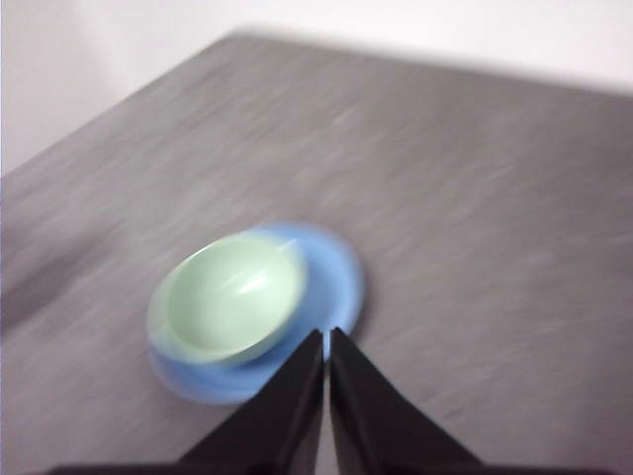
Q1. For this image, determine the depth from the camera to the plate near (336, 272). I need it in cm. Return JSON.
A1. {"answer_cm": 47.1}

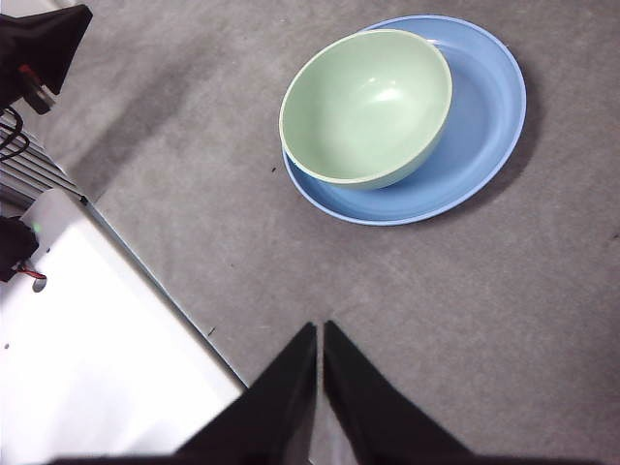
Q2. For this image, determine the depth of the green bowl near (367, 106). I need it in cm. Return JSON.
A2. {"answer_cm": 39.3}

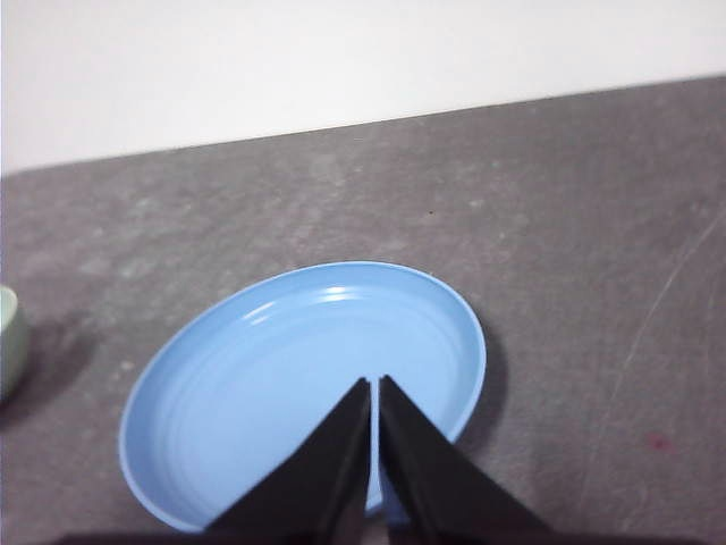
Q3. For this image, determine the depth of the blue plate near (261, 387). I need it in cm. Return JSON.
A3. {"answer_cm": 30.6}

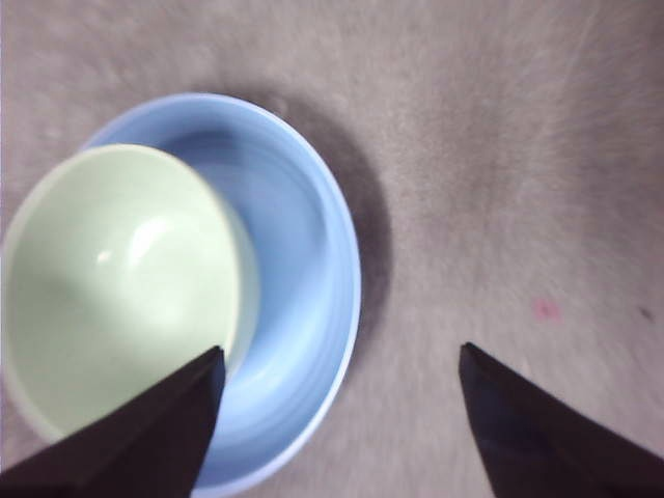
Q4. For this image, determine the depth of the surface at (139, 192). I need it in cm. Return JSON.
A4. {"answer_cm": 25.2}

